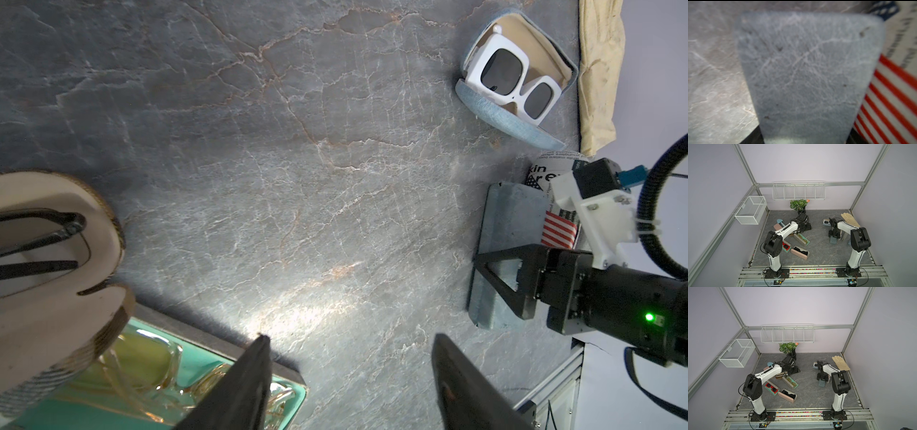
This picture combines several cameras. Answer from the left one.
How far across, left or right, is the flag-printed can near (558, 229) from the jaws? Roughly is fine.
Right: 25 centimeters.

What's the approach-axis offset to the flag-printed can near (558, 229) from the fingertips? Roughly is fine.
Roughly 18 centimeters.

